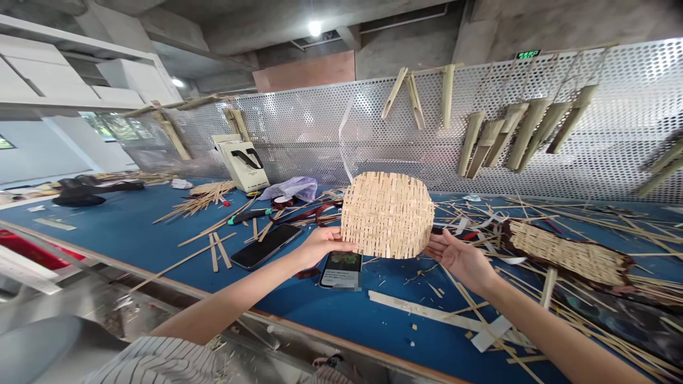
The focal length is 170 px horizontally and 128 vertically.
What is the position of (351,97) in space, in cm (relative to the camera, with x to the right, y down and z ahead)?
(2.5, -42.7, 57.2)

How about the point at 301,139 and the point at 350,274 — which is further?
the point at 301,139

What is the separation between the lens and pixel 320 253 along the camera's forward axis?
28.8cm

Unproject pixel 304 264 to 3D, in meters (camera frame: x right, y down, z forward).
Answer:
(-0.067, 0.166, 0.286)

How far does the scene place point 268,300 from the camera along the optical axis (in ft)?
0.93

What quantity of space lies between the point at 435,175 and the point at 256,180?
0.79 metres

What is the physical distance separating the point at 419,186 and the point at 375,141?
376mm

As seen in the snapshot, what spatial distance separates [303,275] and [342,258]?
87mm

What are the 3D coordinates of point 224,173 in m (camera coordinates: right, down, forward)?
(-0.826, -0.162, 1.154)

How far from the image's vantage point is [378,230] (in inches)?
12.59

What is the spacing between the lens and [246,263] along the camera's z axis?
37.2 cm

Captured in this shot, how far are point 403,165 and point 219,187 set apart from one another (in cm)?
88.8

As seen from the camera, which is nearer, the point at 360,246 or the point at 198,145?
the point at 360,246

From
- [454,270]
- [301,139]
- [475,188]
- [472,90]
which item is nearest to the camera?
[454,270]

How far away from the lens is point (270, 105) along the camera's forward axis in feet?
2.18

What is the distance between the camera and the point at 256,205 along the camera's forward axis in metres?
0.66

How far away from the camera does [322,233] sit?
0.32 m

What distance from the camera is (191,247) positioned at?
17.55 inches

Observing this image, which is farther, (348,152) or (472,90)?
(348,152)

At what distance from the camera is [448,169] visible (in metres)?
0.61

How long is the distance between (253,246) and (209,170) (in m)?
1.15

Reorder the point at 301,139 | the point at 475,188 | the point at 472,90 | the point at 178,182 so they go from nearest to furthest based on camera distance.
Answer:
the point at 472,90
the point at 475,188
the point at 301,139
the point at 178,182

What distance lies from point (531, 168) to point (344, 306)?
2.466 ft
